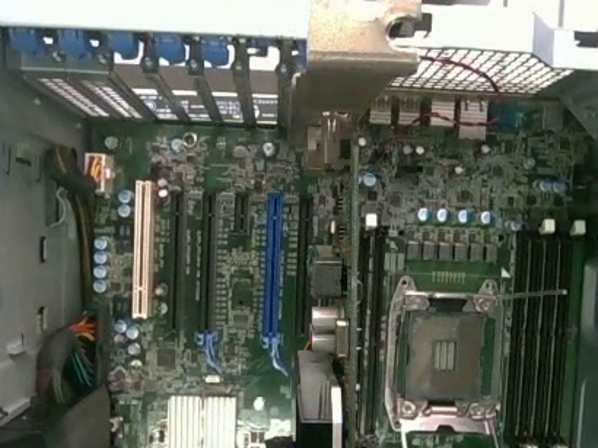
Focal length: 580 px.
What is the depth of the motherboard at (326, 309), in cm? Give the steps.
Physical span ≈ 31.1 cm
Edge pixels: (101, 309), (578, 309)
Span in the image = 578 − 101 = 477 px
Distance = focal length × physical span ÷ span in the image = 580 × 31.1 ÷ 477 = 37.8 cm
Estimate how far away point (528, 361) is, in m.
0.38
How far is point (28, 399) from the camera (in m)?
0.29
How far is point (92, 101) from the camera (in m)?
0.31
